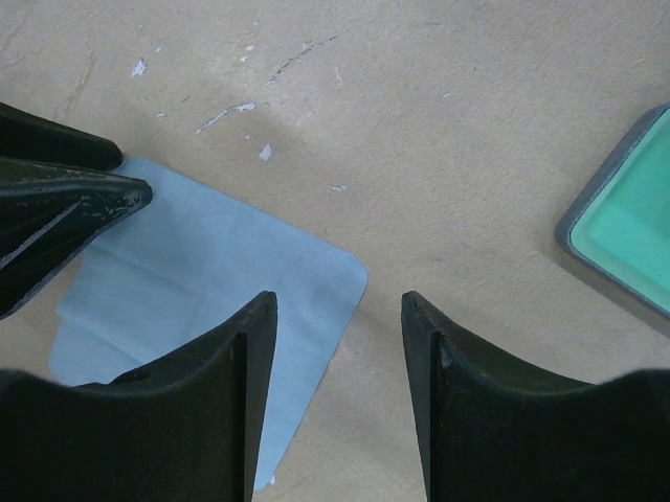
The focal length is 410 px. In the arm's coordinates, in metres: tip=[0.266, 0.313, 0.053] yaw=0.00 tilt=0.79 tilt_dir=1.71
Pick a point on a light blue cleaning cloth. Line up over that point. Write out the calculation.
Light blue cleaning cloth: pixel (171, 272)
Spot straight below the gripper: (352, 281)
Offset right in the picture ≈ -0.089 m
Offset up in the picture ≈ 0.002 m
Picture right, in the arm's axes = (cos(yaw), sin(yaw)) = (cos(0.00), sin(0.00)) = (1.000, 0.000)
Picture up, in the arm's axes = (-sin(yaw), cos(yaw)) = (0.000, 1.000)
Move = offset right * picture right + offset up * picture up = -0.089 * (1.000, 0.000) + 0.002 * (0.000, 1.000) = (-0.089, 0.002) m
New position = tip + move = (0.266, 0.313) + (-0.089, 0.002) = (0.177, 0.315) m
Distance to move = sqrt((-0.089)^2 + 0.002^2) = 0.089 m
Lined up already (within 0.02 m)? 0.089 >= 0.02, so no
